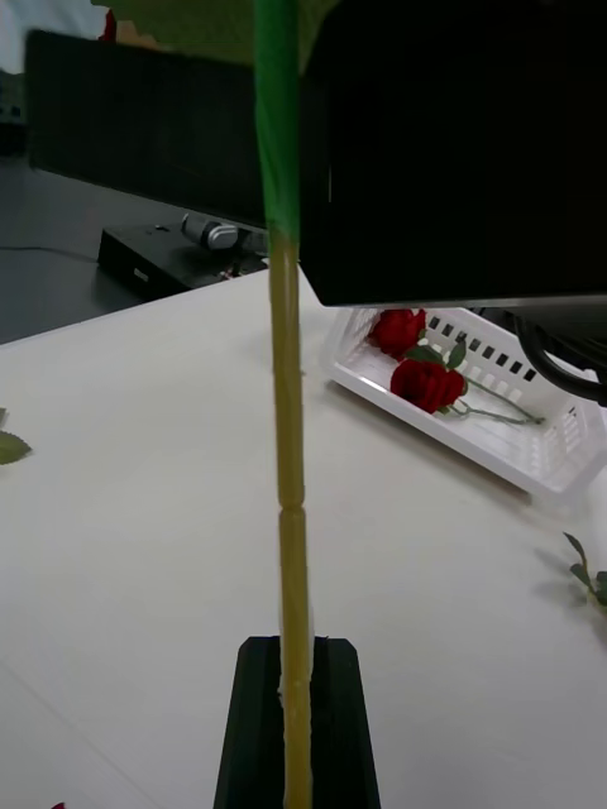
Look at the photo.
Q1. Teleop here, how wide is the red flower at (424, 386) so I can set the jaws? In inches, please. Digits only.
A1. 2.4

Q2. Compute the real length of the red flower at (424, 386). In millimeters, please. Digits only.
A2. 88

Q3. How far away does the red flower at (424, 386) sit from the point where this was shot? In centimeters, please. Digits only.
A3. 63.7

